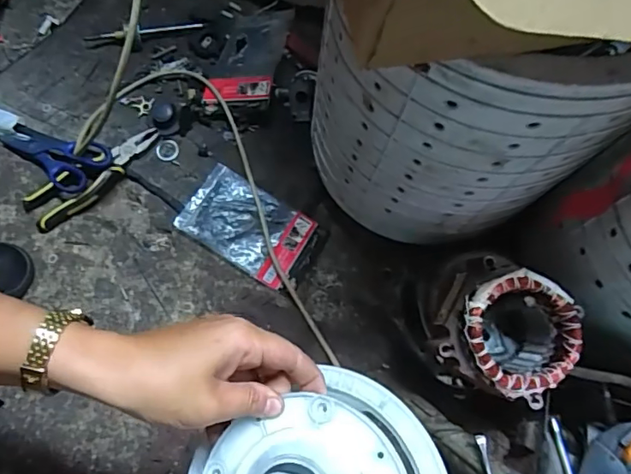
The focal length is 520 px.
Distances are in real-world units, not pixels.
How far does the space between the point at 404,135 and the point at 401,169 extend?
5.3cm

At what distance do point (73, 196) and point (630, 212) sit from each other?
601mm

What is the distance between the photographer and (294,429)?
0.315 m

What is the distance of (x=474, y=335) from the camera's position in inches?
17.51

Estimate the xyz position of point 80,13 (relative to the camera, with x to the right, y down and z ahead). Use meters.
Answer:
(-0.361, -0.344, 0.746)

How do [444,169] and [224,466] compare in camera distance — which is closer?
[224,466]

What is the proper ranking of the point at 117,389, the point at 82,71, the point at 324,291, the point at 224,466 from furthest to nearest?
the point at 82,71, the point at 324,291, the point at 224,466, the point at 117,389

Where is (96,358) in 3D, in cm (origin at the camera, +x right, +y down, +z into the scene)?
(-12.2, 6.8, 27.4)

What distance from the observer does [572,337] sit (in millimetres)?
458

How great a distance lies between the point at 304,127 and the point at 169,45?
0.245m

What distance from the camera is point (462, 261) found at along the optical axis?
52.6 centimetres

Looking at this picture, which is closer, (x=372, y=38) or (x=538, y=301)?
(x=372, y=38)

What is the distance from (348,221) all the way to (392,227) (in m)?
0.078

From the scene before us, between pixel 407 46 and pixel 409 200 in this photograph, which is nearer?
pixel 407 46

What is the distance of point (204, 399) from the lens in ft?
0.919

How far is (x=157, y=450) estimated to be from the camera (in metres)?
0.551

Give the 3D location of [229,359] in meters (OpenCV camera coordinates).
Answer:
(-0.051, 0.071, 0.297)

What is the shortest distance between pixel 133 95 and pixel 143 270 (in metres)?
0.259

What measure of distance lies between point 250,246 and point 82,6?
1.571ft

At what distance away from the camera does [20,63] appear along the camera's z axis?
714mm

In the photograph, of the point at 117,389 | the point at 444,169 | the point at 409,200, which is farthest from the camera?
the point at 409,200

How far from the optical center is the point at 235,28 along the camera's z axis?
74.3cm

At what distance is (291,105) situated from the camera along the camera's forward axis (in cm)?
68.8
